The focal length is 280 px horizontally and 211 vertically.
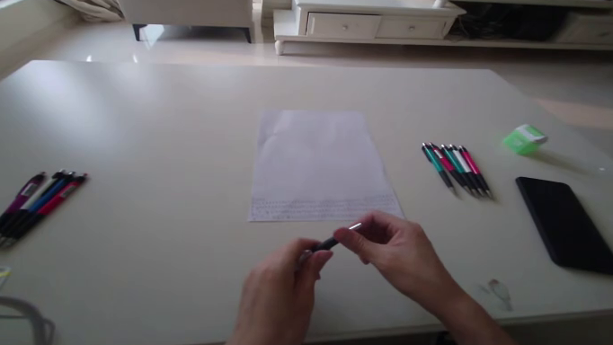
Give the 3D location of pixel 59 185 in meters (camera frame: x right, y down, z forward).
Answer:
(-0.341, 0.022, 0.396)

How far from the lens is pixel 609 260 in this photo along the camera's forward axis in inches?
15.97

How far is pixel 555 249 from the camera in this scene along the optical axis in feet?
1.342

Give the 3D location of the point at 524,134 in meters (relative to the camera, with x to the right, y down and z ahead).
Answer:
(0.384, -0.090, 0.502)

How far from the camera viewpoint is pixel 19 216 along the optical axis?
371 millimetres

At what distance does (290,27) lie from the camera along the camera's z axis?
4.677ft

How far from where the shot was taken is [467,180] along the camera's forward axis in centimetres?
47.3

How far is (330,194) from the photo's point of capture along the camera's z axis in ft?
1.430

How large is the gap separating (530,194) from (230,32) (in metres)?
1.773

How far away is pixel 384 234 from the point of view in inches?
12.46

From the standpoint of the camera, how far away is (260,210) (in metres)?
0.410

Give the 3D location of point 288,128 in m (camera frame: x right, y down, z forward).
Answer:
(-0.035, -0.109, 0.520)

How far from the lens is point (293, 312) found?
265 mm
